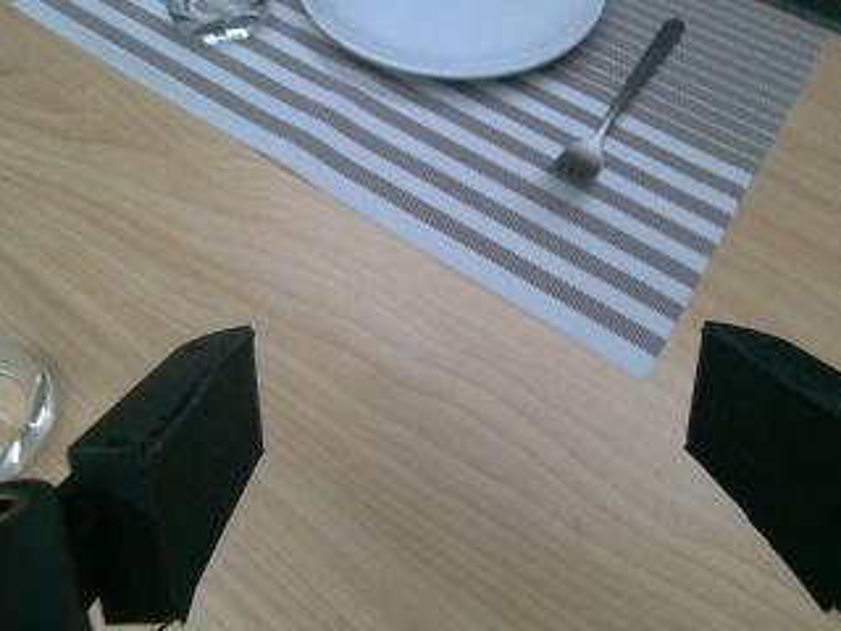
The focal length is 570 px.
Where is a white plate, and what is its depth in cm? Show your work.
Location: (434, 38)
Edges: (332, 39), (582, 39)
Span in the image = 582 - 332 = 250 px
Physical span ≈ 14.9 cm
Depth = focal length · physical span / span in the image = 570 · 14.9 / 250 = 34.0 cm
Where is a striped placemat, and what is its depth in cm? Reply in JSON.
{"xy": [427, 151], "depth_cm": 32.1}
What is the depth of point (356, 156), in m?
0.318
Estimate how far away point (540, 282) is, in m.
0.286
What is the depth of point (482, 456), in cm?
24.7
